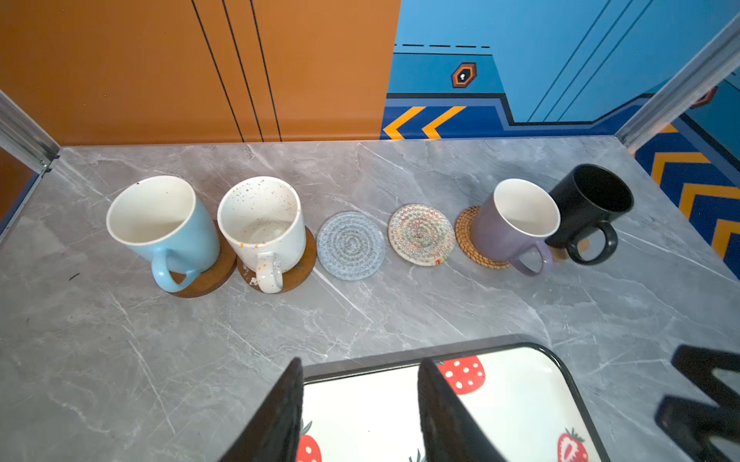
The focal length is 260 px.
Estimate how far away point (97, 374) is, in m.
0.292
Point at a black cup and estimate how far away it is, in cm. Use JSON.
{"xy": [589, 208], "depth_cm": 34.4}
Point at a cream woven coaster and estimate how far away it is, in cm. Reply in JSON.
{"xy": [420, 233], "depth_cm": 40.9}
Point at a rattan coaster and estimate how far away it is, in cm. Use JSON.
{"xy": [466, 240], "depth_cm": 41.2}
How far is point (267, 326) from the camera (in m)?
0.331
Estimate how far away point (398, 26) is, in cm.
38.7
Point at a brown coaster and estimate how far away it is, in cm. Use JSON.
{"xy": [300, 267], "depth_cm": 36.1}
